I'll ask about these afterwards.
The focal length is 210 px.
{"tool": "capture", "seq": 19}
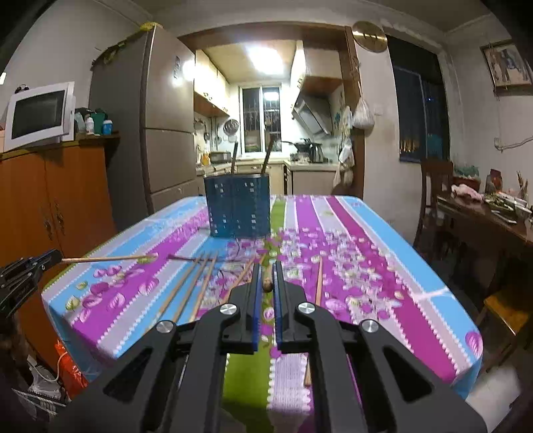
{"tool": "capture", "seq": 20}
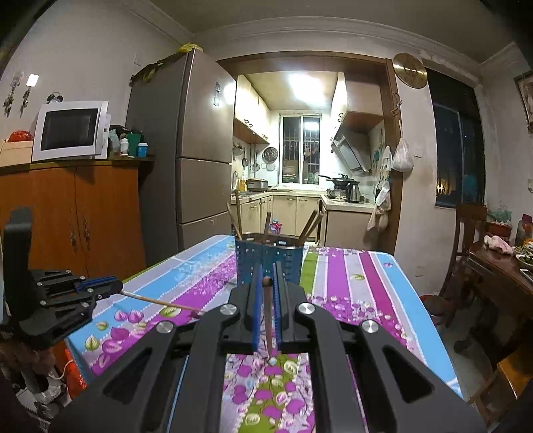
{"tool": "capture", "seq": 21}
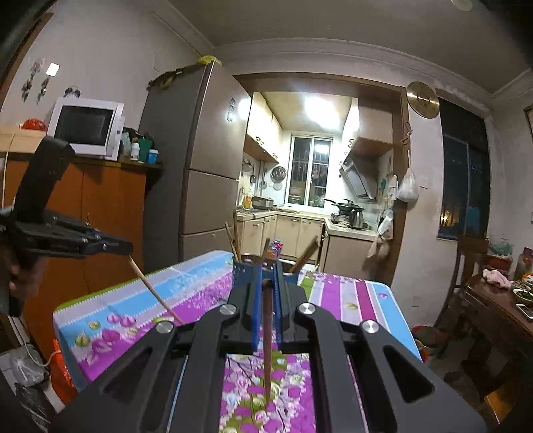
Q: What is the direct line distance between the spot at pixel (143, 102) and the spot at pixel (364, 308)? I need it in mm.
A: It comes to 1782 millimetres.
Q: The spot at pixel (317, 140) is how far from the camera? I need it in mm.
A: Around 3617 millimetres.
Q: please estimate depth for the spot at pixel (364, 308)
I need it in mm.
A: About 522 millimetres.
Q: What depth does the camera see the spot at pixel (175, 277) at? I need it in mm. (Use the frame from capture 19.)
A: 319 millimetres or so.
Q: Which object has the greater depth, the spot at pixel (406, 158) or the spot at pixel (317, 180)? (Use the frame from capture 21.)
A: The farther one is the spot at pixel (317, 180).
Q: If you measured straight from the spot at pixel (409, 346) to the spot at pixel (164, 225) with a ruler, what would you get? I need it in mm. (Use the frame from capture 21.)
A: They're about 1227 millimetres apart.
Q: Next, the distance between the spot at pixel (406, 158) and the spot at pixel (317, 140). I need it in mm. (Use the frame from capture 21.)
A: That's roughly 2551 millimetres.
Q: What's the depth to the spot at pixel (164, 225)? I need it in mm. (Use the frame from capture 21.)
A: That's 1077 millimetres.
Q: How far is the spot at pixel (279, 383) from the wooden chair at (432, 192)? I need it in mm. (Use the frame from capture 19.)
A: That's roughly 2076 millimetres.
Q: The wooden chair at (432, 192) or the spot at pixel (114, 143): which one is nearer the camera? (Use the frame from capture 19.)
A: The spot at pixel (114, 143), I think.
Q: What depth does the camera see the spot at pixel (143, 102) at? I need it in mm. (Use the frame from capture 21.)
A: Somewhere near 1129 millimetres.
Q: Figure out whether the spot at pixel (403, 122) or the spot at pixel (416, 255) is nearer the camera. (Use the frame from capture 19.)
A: The spot at pixel (416, 255) is the nearer one.
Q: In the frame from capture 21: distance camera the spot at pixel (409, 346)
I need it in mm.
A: It's roughly 319 millimetres from the lens.
